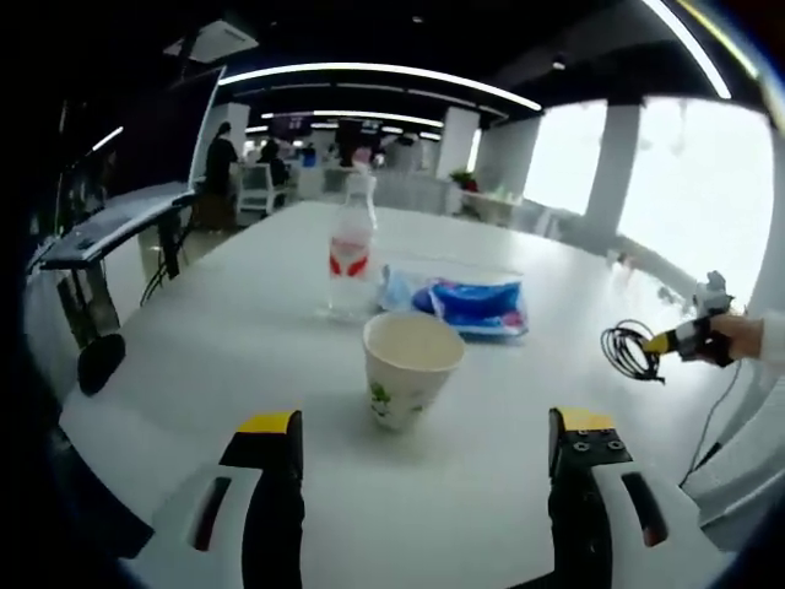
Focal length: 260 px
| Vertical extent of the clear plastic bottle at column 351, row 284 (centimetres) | 17.1 |
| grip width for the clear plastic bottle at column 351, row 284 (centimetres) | 4.7 |
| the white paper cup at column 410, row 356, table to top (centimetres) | 8.2 |
